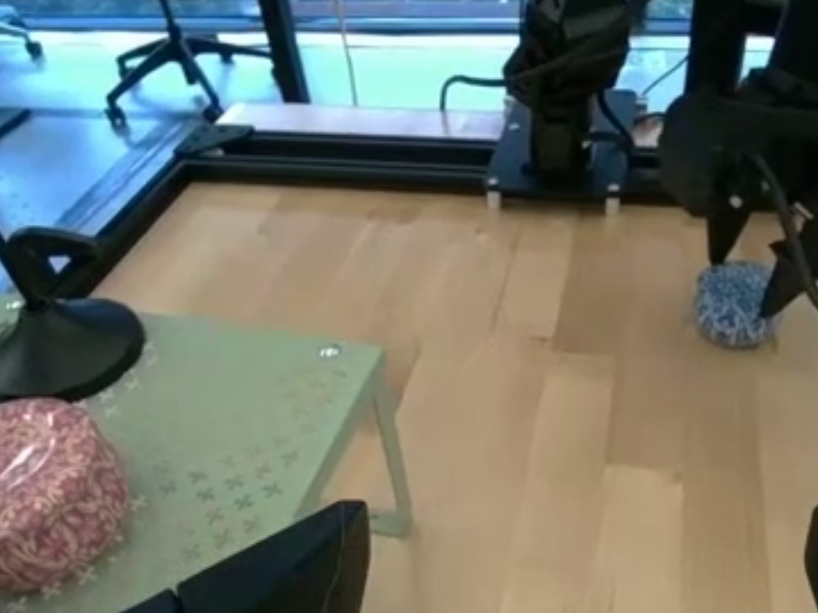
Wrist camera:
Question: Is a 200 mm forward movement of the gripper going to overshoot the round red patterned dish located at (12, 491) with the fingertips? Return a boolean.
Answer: true

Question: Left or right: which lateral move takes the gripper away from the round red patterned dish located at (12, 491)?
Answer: right

